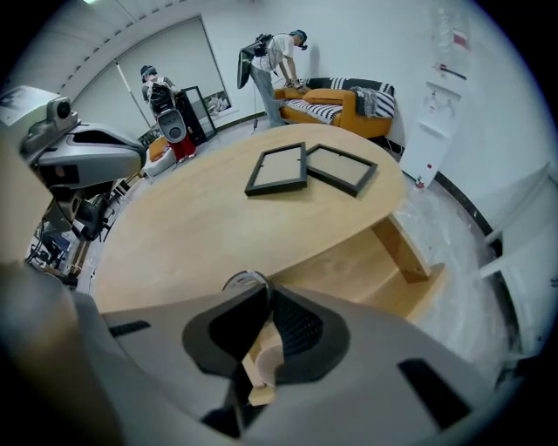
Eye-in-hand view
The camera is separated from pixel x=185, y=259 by 19.1 centimeters.
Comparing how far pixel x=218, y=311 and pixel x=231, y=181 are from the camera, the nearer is pixel x=218, y=311.
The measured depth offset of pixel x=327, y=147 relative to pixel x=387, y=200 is 9.7 centimeters.
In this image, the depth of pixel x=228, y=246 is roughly 18.9 centimeters.
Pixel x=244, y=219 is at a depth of 21.3 centimeters.
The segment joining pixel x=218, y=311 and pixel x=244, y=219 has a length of 16.2 centimeters.
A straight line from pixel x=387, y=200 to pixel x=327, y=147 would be 18.3 centimeters long.
